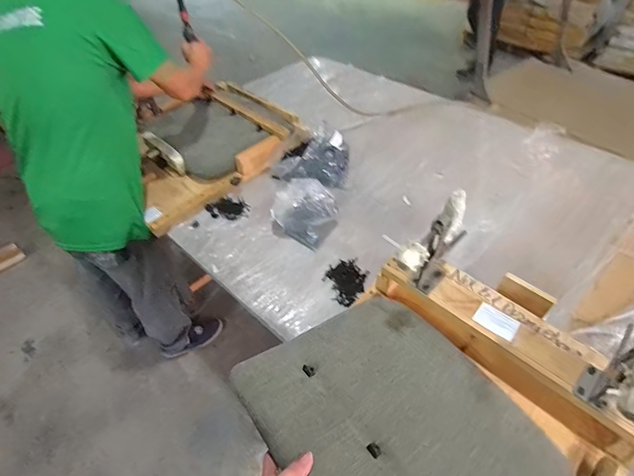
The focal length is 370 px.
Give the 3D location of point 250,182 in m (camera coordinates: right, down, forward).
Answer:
(-0.210, -0.175, 1.169)

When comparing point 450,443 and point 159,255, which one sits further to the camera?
point 159,255

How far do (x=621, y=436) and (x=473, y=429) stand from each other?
0.235 metres

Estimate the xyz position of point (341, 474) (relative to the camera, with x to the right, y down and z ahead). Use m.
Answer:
(0.032, 0.309, 0.486)

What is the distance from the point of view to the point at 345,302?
862 millimetres

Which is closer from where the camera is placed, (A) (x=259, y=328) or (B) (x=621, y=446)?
(B) (x=621, y=446)

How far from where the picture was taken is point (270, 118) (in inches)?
52.03

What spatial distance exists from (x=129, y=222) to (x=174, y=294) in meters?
0.389

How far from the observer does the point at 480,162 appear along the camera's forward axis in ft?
4.030

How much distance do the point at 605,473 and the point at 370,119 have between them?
47.19 inches

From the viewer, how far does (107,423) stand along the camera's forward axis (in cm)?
143.7

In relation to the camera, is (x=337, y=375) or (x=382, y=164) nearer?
(x=337, y=375)

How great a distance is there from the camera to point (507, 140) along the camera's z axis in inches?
51.03

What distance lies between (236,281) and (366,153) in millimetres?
626

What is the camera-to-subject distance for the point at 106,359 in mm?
1625

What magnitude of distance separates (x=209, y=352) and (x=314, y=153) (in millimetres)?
962

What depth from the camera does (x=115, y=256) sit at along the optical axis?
109.4 centimetres

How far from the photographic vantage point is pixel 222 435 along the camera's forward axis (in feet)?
4.560

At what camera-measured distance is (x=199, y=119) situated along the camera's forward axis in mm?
1288

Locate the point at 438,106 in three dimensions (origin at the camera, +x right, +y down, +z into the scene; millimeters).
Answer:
(491, -534, 1503)

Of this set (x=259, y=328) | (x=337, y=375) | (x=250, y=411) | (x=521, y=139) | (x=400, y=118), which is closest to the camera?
(x=250, y=411)

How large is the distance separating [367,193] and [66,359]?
151.6 cm

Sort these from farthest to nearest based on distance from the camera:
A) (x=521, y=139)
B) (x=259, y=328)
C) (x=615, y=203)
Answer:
(x=259, y=328), (x=521, y=139), (x=615, y=203)
